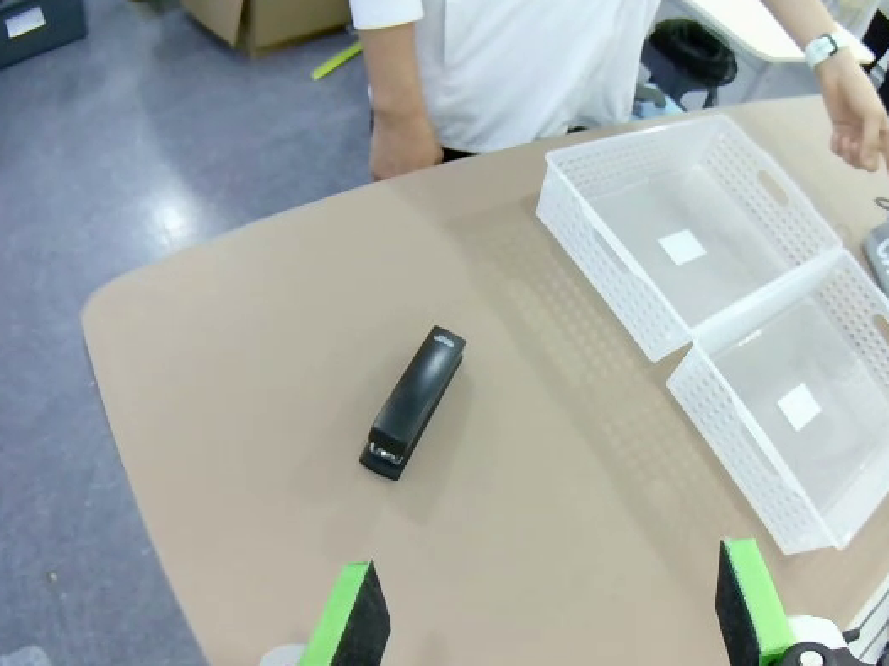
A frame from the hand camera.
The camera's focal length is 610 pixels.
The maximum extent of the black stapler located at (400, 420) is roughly 116 millimeters.
